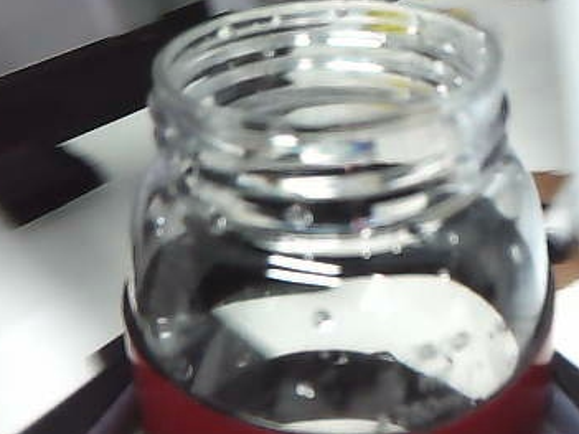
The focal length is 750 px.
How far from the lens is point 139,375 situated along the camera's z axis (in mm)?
90

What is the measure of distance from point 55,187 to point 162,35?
306.1 centimetres

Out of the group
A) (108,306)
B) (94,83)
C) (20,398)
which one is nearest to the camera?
(20,398)

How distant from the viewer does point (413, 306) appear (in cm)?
7.8

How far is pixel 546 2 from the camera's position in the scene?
591 millimetres

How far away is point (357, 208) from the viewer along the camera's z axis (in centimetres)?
7.7

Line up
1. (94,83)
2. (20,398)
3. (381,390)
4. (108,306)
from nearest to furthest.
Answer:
1. (381,390)
2. (20,398)
3. (108,306)
4. (94,83)

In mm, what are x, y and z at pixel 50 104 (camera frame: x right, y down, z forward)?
(-946, -447, 3008)

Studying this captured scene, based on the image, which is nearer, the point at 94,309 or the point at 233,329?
the point at 233,329

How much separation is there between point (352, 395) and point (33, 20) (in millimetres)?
3716

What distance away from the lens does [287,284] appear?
0.260 ft

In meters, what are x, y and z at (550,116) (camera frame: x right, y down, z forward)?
(0.156, -0.060, 0.439)

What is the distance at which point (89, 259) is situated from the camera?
0.45 m

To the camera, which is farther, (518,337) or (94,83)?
(94,83)

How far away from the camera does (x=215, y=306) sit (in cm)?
8.1

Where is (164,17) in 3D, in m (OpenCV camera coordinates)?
(-0.625, -0.996, 3.721)

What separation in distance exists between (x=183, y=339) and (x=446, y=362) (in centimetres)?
2.8

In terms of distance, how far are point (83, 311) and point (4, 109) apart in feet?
9.65

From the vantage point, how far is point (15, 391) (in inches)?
14.21

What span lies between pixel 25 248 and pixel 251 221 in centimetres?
43.3

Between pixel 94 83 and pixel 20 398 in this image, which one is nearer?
pixel 20 398

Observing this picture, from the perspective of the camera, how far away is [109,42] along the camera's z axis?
11.791ft

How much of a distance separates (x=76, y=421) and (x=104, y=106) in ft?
9.33
